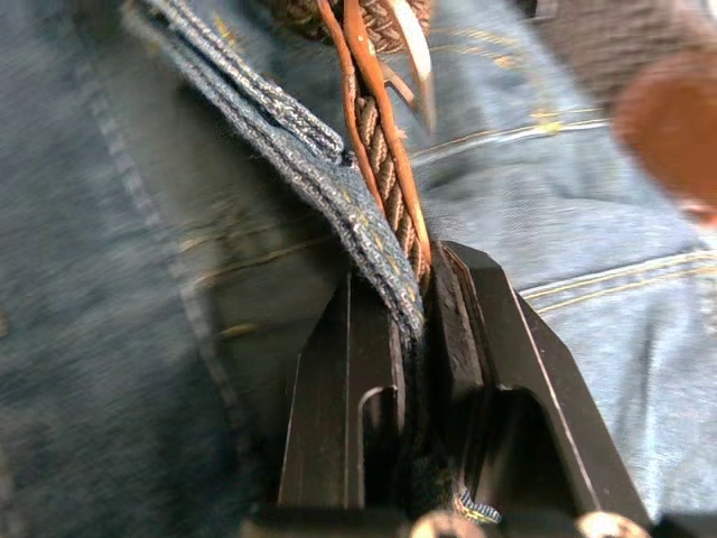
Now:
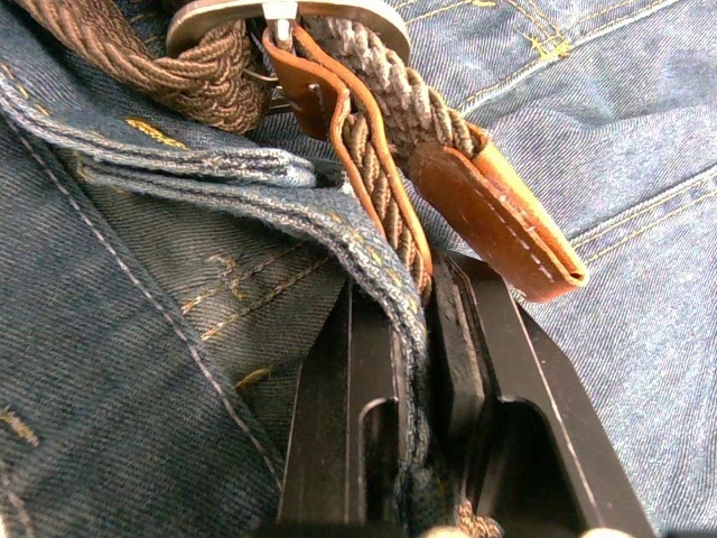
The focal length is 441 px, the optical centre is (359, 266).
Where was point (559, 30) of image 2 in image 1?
[555, 108]
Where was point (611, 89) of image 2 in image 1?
[582, 172]
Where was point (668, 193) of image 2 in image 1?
[608, 273]
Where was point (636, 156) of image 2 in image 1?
[592, 233]
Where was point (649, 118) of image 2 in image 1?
[607, 204]
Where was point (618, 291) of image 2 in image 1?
hidden
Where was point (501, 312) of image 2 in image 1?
on the gripper
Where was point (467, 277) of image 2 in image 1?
on the gripper
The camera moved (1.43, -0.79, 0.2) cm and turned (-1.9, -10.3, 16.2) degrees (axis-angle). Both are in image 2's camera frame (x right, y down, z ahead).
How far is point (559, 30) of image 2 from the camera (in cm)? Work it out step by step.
In image 1: (555, 108)
Lens distortion: small
Without the rotation = (555, 108) rotated by (1.9, 10.3, -16.2) degrees = (600, 10)
Shift in x = 600 − 559 = 41 px
Pixels from centre = 600 − 359 = 241 px
Depth = (focal length × move right − pixels from centre × move ahead) / shift = (441 × 1.43 − 241 × 0.2) / 41 = (630.63 − 48.2) / 41 = 582.43 / 41 = 14.2 cm
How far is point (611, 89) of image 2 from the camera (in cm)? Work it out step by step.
In image 1: (582, 172)
Lens distortion: small
Without the rotation = (582, 172) rotated by (1.9, 10.3, -16.2) degrees = (651, 67)
Shift in x = 651 − 611 = 40 px
Pixels from centre = 651 − 359 = 292 px
Depth = (focal length × move right − pixels from centre × move ahead) / shift = (441 × 1.43 − 292 × 0.2) / 40 = (630.63 − 58.4) / 40 = 572.23 / 40 = 14.3 cm
